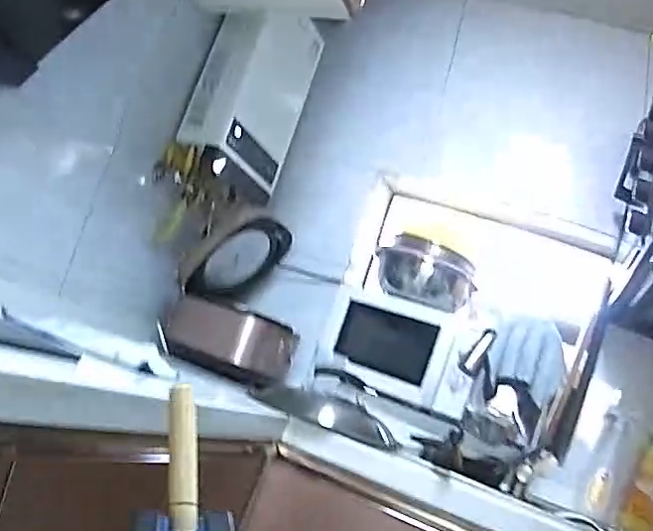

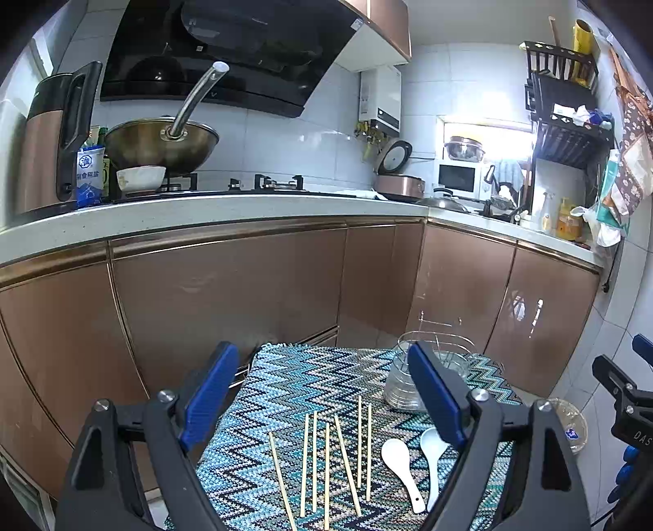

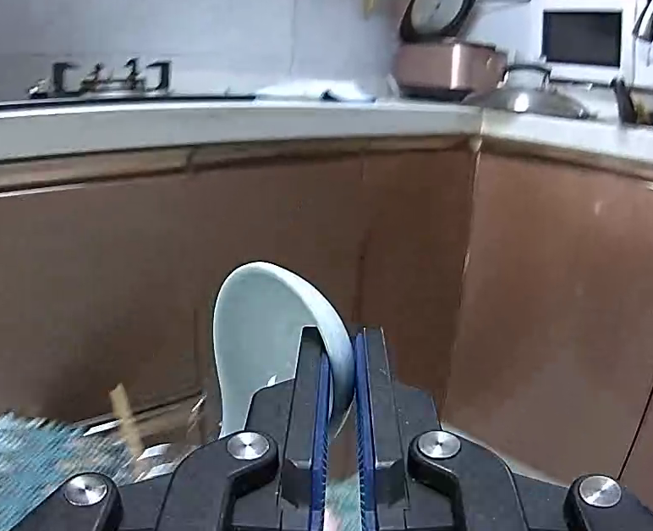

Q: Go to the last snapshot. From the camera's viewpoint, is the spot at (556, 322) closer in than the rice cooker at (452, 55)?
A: Yes
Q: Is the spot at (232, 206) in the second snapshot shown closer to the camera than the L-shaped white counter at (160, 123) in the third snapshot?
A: Yes
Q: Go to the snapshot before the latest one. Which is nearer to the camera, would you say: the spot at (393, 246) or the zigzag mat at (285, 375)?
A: zigzag mat at (285, 375)
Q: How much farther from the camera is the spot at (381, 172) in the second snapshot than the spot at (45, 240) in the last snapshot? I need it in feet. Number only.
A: 3.4
